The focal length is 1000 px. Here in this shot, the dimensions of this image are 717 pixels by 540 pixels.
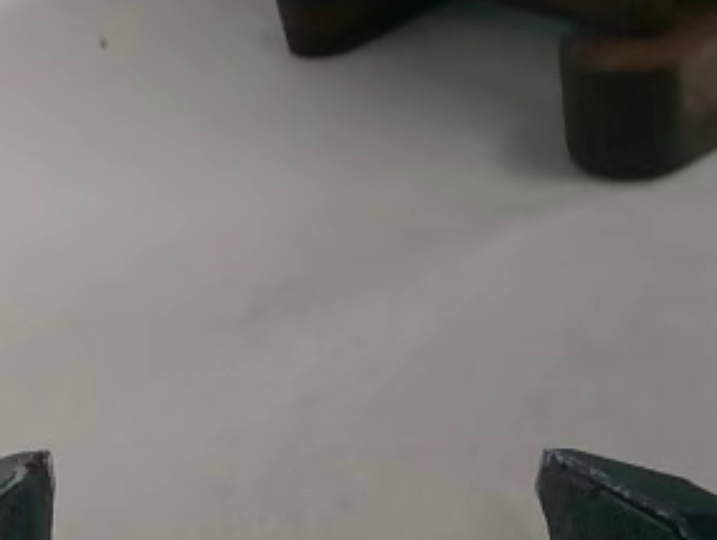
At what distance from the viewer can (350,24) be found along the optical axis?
236 mm

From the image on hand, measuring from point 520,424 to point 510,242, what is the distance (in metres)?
0.04

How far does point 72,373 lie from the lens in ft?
0.51

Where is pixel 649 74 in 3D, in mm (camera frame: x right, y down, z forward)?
(43, -28, 162)

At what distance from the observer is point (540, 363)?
0.14 m

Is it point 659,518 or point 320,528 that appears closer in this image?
point 659,518

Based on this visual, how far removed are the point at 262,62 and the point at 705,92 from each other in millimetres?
110

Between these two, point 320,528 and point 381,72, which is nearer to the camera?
point 320,528

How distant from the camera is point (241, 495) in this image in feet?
0.42

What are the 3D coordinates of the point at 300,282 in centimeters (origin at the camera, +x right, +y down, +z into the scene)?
(-1.0, 0.2, 16.4)

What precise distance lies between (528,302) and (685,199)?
0.03 m

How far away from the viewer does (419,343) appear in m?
0.15

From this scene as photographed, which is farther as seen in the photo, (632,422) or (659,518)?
(632,422)

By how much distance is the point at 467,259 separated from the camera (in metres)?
0.16

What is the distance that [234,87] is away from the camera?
9.27 inches

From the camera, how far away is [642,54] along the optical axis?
0.17 m

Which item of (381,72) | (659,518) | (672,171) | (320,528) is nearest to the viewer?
(659,518)

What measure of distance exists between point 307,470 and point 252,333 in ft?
0.11

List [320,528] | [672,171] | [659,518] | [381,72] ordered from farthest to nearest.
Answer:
[381,72], [672,171], [320,528], [659,518]

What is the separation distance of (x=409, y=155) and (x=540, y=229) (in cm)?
3.6

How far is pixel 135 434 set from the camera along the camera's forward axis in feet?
0.46

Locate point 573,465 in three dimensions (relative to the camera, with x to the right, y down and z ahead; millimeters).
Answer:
(22, 21, 108)
